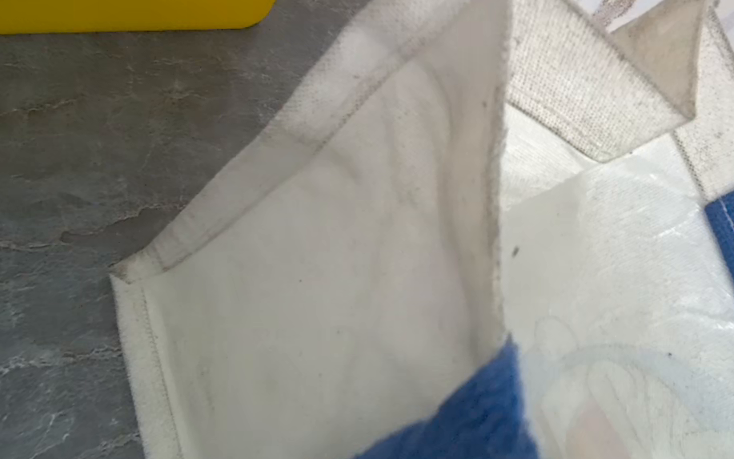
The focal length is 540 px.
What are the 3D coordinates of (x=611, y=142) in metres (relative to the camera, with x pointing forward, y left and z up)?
(0.169, -0.083, 0.028)

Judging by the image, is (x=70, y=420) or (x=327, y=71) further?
(x=70, y=420)

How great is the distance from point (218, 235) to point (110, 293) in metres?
0.076

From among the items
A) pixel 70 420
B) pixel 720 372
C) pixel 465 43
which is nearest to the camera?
pixel 465 43

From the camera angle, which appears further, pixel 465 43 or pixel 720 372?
pixel 720 372

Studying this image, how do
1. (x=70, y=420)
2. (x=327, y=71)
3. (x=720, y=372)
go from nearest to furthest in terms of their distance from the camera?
(x=327, y=71)
(x=720, y=372)
(x=70, y=420)

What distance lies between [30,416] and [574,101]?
0.756 ft

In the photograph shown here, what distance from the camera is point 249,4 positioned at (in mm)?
294

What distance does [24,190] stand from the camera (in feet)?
0.867

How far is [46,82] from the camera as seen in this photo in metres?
0.273

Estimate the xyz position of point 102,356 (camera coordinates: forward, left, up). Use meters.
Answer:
(0.265, 0.101, -0.046)

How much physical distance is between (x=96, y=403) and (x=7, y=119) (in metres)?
0.114

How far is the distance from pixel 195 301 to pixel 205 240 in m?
0.028

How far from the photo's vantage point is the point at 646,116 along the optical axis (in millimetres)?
157

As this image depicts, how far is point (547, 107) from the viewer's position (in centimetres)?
15.5

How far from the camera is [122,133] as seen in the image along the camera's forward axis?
0.924 ft

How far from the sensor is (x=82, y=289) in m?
0.266

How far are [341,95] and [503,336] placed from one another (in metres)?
0.076

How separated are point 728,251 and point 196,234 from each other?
0.201 meters

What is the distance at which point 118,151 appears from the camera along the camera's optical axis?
28.0cm

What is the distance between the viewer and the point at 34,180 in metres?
0.266

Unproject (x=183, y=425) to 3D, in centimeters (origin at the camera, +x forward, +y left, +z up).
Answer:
(25.4, 6.7, -7.1)
